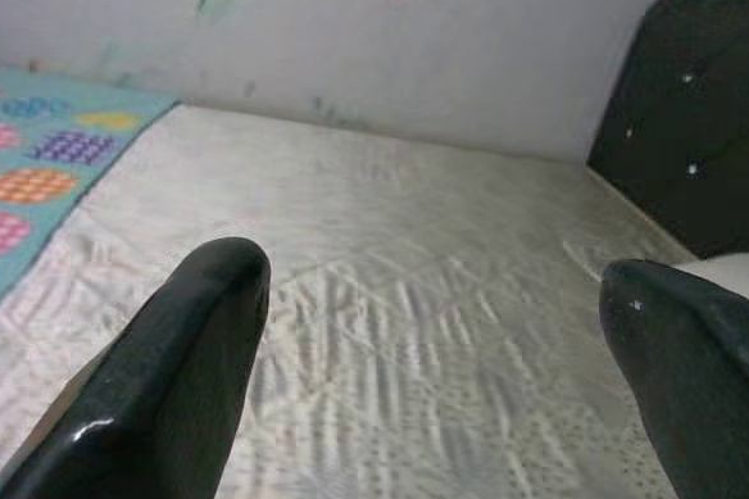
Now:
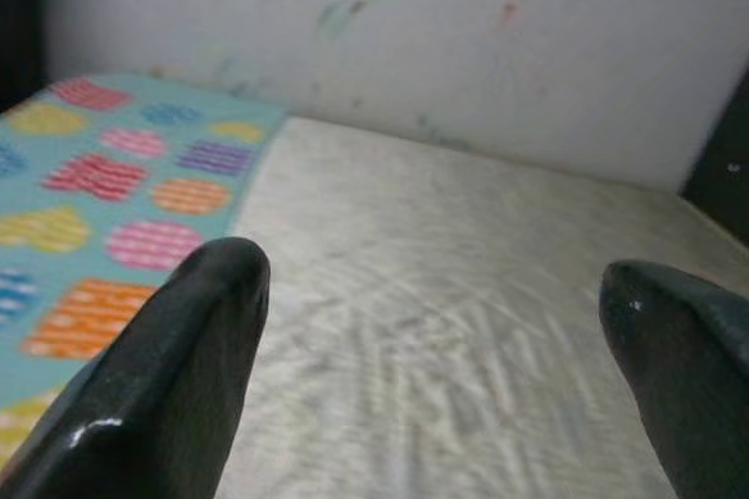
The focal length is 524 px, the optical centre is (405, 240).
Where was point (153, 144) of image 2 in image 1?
[3, 136]
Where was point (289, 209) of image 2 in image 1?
[143, 194]
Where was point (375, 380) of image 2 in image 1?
hidden
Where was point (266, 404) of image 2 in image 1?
[43, 386]
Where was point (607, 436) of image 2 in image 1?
[424, 397]
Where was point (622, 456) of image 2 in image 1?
[435, 415]
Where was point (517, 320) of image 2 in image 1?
[364, 290]
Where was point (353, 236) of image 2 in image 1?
[207, 217]
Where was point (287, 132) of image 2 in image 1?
[167, 120]
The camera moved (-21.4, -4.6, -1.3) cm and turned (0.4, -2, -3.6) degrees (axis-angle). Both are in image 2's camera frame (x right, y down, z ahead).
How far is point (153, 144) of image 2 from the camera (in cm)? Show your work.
Match in image 1: (3, 136)
Lens distortion: small
Corrected for the turn = (3, 136) rotated by (-0.4, 2, 3.6) degrees = (39, 119)
Shift in x = 39 − 153 = -114 px
Pixels from centre = 39 − 405 = -366 px
Depth = (focal length × move right − pixels from centre × move ahead) / shift = (524 × (-21.4) − (-366) × (-1.3)) / (-114) = (-11213.6 − 475.8) / (-114) = -11689.4 / (-114) = 102.5 cm
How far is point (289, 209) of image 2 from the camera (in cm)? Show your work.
Match in image 1: (143, 194)
Lens distortion: small
Corrected for the turn = (143, 194) rotated by (-0.4, 2, 3.6) degrees = (169, 183)
Shift in x = 169 − 289 = -120 px
Pixels from centre = 169 − 405 = -236 px
Depth = (focal length × move right − pixels from centre × move ahead) / shift = (524 × (-21.4) − (-236) × (-1.3)) / (-120) = (-11213.6 − 306.8) / (-120) = -11520.4 / (-120) = 96.0 cm
